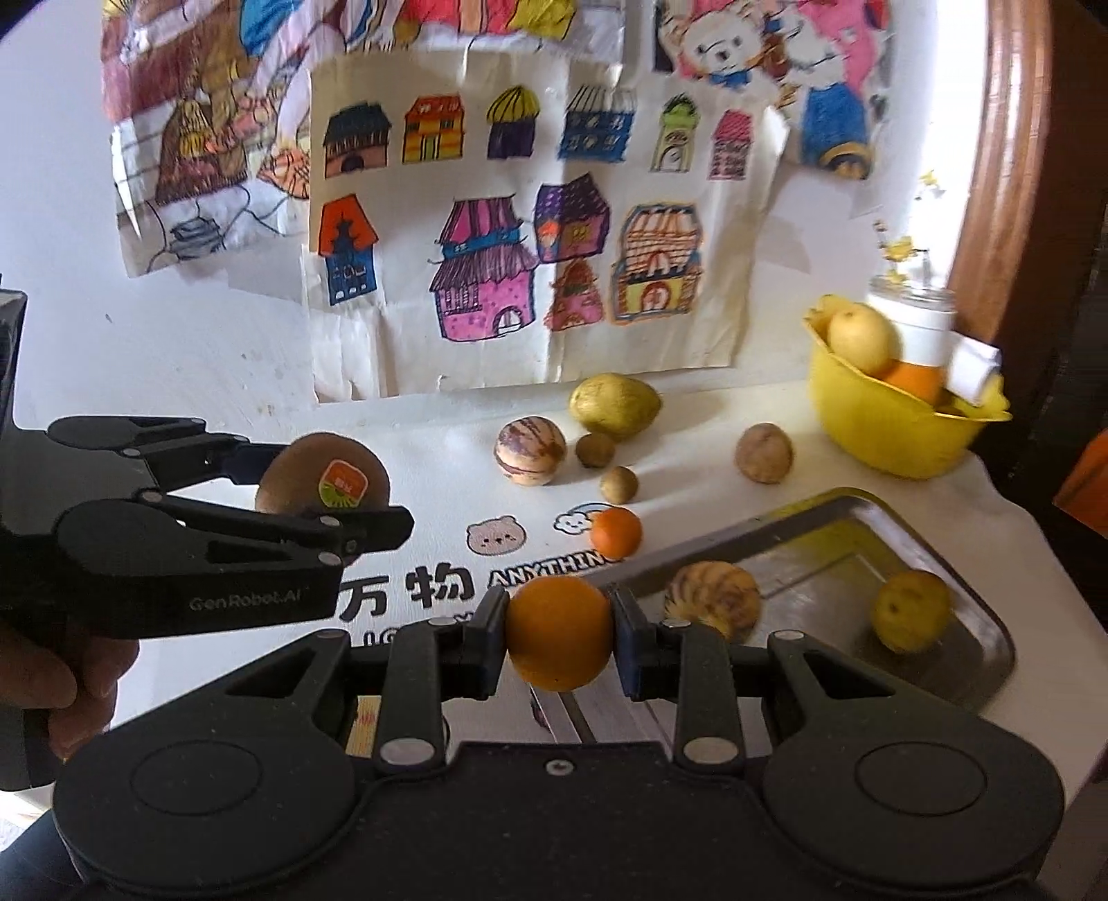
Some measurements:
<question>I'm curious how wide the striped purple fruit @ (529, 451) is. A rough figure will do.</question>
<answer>about 0.05 m</answer>
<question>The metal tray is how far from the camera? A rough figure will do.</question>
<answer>about 0.28 m</answer>
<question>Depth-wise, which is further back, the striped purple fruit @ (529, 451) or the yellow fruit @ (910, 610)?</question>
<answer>the striped purple fruit</answer>
